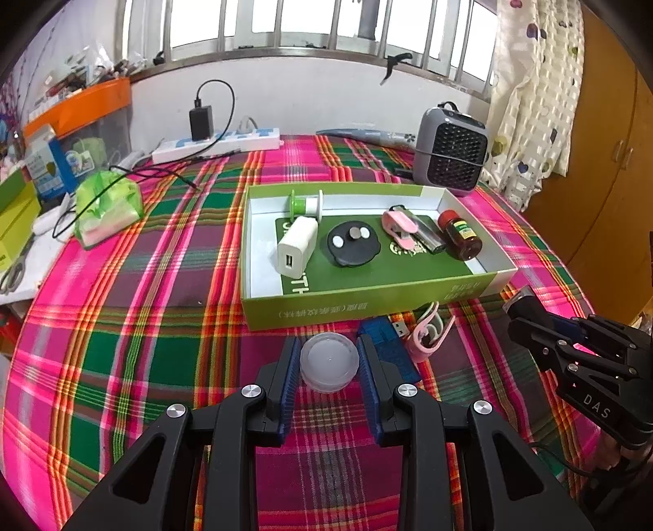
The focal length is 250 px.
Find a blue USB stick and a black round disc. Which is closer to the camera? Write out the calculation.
Blue USB stick: pixel (386, 341), depth ~ 15.4 cm
Black round disc: pixel (353, 244), depth ~ 21.0 cm
Comparison: 15.4 < 21.0
Closer to the camera: blue USB stick
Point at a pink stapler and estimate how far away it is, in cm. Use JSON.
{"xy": [399, 227], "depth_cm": 22.6}
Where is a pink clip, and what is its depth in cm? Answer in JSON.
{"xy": [429, 337], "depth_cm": 16.5}
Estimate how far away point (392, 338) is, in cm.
15.6
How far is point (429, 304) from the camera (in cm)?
18.8
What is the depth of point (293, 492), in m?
0.097
